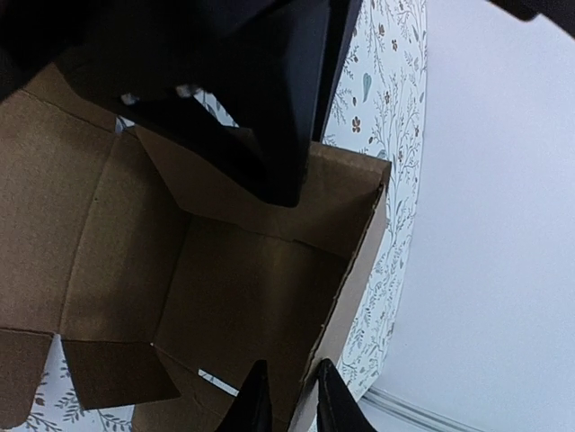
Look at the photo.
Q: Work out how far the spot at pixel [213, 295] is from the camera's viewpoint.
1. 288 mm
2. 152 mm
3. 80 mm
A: 2.
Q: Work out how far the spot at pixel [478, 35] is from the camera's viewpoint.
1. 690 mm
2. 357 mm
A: 2.
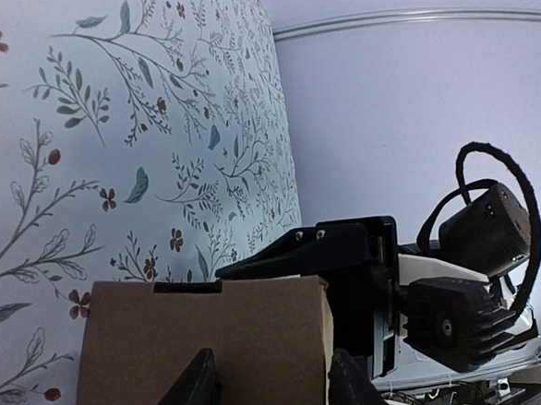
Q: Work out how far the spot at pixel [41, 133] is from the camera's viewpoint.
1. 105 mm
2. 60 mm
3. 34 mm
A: 1.
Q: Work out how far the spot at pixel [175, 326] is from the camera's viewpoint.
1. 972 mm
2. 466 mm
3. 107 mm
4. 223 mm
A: 3.
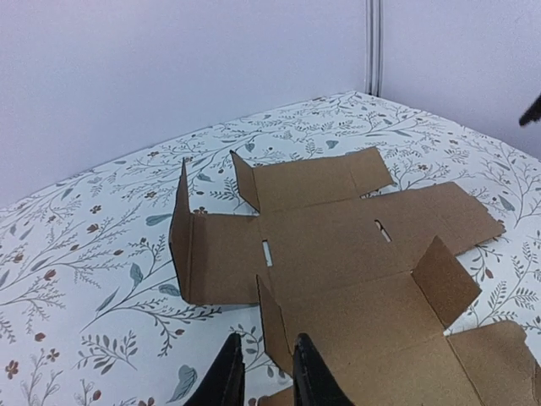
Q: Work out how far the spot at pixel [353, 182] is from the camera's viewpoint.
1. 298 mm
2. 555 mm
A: 1.
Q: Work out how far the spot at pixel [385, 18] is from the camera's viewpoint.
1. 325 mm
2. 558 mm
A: 2.
